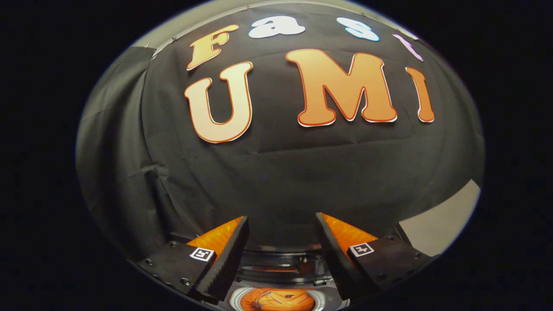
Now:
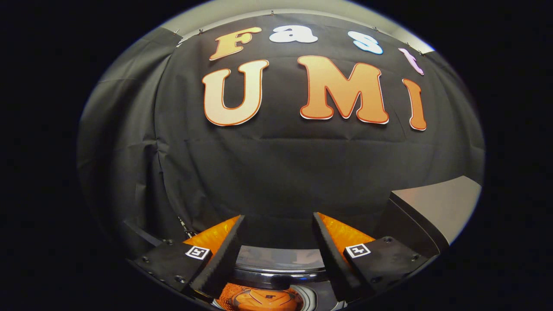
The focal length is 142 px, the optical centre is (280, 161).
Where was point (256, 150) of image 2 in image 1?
[257, 166]
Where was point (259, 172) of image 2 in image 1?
[265, 186]
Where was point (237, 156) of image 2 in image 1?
[239, 172]
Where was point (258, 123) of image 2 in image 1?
[253, 137]
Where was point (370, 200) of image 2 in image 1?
[380, 201]
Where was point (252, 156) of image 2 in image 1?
[254, 171]
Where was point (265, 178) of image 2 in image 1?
[271, 191]
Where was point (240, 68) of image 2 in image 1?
[221, 75]
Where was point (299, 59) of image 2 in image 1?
[287, 56]
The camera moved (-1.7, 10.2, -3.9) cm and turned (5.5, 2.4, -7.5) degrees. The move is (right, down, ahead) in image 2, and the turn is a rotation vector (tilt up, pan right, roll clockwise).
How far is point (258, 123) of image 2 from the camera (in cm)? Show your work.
Same point in image 1: (253, 137)
Lens distortion: too large to triangulate
Depth by eye ≈ 51.5 cm
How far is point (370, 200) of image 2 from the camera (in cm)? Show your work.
Same point in image 1: (380, 201)
Lens distortion: too large to triangulate
Depth by eye ≈ 51.9 cm
